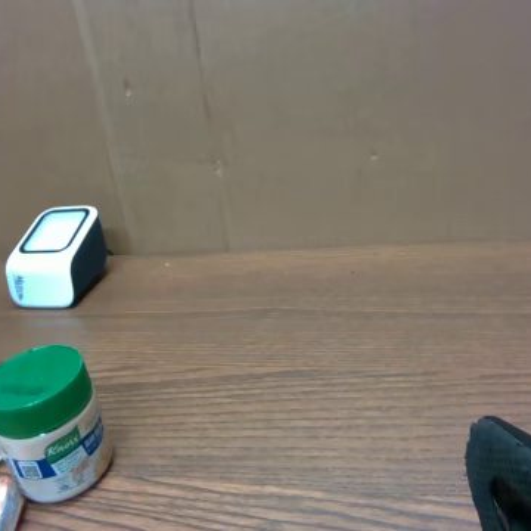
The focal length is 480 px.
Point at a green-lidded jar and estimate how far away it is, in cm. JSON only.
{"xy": [39, 400], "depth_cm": 28.3}
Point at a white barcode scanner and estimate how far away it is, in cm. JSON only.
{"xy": [55, 267], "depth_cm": 55.5}
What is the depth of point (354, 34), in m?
0.522
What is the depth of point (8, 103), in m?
0.649
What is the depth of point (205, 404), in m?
0.385
